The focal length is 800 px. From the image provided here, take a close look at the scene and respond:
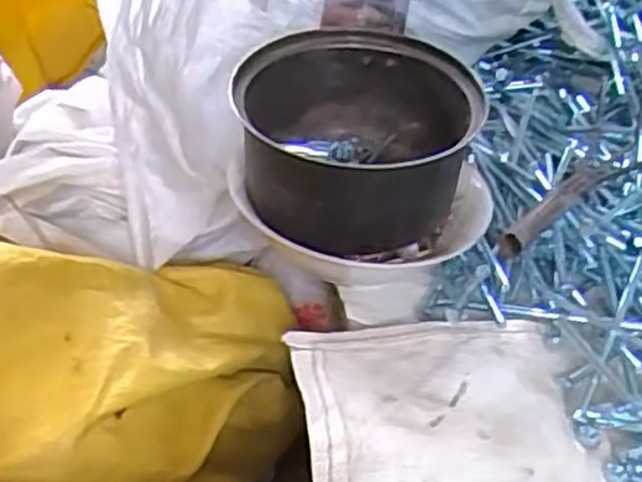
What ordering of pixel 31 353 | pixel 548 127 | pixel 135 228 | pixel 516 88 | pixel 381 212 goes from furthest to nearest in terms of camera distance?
pixel 516 88 > pixel 548 127 > pixel 135 228 > pixel 381 212 > pixel 31 353

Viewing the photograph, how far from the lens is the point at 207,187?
641 millimetres

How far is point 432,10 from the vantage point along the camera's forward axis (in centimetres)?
78.6

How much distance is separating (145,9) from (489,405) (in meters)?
0.39

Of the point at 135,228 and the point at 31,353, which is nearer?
the point at 31,353

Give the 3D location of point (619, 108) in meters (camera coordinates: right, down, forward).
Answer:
(0.324, -0.144, 0.871)

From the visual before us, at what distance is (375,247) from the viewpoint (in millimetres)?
555

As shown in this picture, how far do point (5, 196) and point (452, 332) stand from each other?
0.34 metres

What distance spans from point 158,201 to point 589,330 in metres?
0.33

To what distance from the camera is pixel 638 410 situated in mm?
514

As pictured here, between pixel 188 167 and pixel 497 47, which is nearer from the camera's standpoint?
pixel 188 167

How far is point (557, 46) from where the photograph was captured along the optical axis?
1.00 meters

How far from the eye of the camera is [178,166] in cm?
62.7

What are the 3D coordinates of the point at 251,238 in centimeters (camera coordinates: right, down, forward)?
(-6.0, -0.2, 69.4)

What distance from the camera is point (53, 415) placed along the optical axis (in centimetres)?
46.5

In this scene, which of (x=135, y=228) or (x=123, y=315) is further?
(x=135, y=228)

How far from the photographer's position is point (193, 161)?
2.135 feet

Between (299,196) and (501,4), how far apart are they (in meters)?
0.41

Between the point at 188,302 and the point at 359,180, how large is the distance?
19.7 centimetres

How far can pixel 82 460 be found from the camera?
1.515 feet

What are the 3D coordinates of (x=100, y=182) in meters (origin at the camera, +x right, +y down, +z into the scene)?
(-0.170, -0.045, 0.614)

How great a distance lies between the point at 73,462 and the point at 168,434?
0.228ft

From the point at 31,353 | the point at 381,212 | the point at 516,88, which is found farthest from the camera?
the point at 516,88
